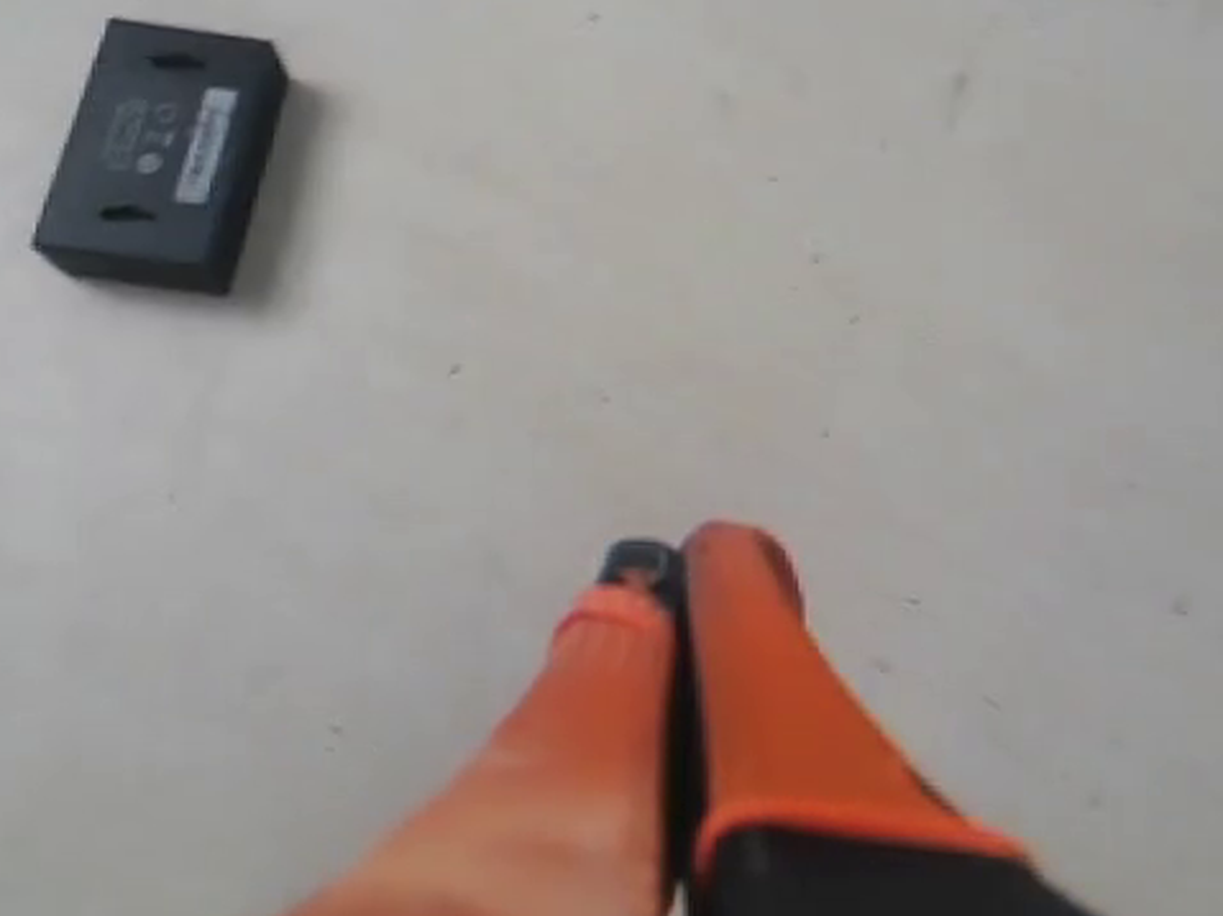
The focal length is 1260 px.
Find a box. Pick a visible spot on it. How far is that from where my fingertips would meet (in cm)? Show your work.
Where the fingertips would meet: at (687, 631), depth ≈ 12.0 cm
Box: at (162, 154), depth ≈ 39.7 cm
Forward = object depth - fingertip depth = 39.7 - 12.0 = 27.7 cm
Right of the fingertips ≈ -16.5 cm
Down from the fingertips ≈ -7.6 cm
Total distance = √(forward² + right² + down²) = √(27.7² + (-16.5)² + (-7.6)²) = 33.1 cm
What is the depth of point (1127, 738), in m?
0.35
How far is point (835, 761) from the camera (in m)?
0.08
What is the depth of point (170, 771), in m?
0.35
